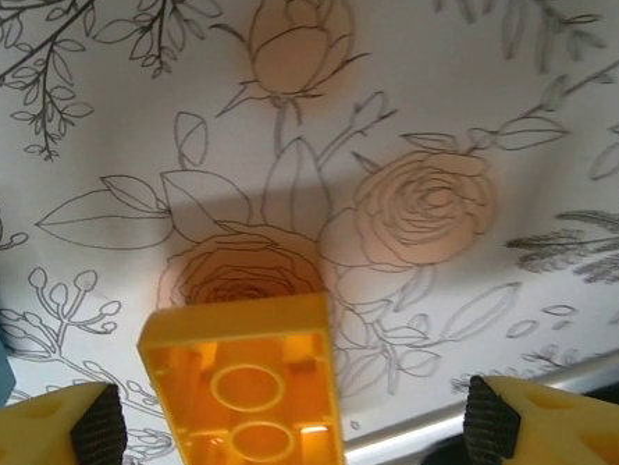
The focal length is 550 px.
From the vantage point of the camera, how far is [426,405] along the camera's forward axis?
136 millimetres

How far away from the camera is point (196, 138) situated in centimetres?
9.2

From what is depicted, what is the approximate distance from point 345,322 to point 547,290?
0.138 feet

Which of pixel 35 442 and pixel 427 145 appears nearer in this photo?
pixel 35 442

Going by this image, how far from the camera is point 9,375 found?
0.383 ft

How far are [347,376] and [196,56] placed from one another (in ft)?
0.263

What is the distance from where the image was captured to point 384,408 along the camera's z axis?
0.136 metres

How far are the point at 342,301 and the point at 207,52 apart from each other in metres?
0.058

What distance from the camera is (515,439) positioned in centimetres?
7.9

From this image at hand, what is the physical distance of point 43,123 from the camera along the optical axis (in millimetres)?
89

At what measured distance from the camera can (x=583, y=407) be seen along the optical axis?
0.260 feet

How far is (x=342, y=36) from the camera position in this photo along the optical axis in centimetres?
8.3

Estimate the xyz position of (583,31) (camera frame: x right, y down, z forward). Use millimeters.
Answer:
(43, -31, 83)

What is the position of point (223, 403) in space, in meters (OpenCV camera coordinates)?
(-0.016, 0.031, 0.100)

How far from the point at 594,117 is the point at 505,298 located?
0.136 ft

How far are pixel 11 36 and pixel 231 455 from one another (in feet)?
0.298

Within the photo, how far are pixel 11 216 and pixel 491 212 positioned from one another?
90 millimetres

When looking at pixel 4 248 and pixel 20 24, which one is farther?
pixel 4 248

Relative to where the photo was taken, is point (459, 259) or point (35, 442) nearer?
point (35, 442)

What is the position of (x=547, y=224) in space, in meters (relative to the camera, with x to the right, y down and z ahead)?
(0.045, -0.002, 0.105)

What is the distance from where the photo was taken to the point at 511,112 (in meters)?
0.091
